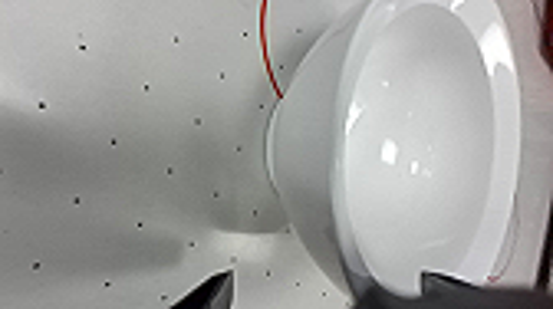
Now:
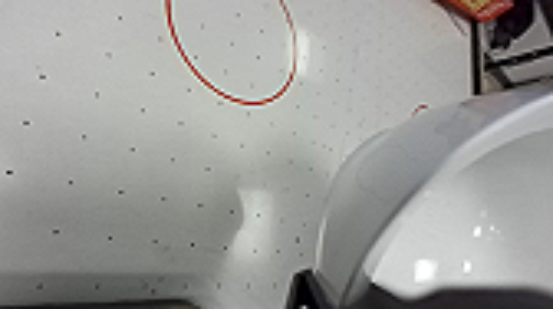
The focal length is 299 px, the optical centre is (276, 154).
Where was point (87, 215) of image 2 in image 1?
[62, 254]
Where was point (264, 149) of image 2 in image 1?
hidden
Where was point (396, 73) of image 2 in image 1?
hidden
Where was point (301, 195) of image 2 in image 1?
hidden
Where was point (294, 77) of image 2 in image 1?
hidden
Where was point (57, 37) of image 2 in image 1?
out of view
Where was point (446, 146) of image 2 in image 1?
moved
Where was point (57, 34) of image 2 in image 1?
out of view
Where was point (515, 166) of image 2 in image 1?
out of view
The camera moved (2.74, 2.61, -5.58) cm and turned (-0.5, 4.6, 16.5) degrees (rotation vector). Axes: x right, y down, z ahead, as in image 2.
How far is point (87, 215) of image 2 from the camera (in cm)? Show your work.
Same point in image 1: (62, 254)
Lens distortion: small
Without the rotation = (62, 254) rotated by (0.5, -4.6, -16.5) degrees = (65, 320)
Parallax in y = 320 − 215 = 105 px
Pixels from centre = 320 − 154 = 166 px
Depth = (focal length × move down − pixels from centre × move ahead) ÷ parallax = (299 × 2.61 − 166 × (-5.58)) ÷ 105 = (780.39 − (-926.28)) ÷ 105 = 1706.67 ÷ 105 = 16.3 cm
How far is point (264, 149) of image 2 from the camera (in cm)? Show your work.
Same point in image 1: hidden, so can't triangulate
Depth by eye ≈ 24.2 cm
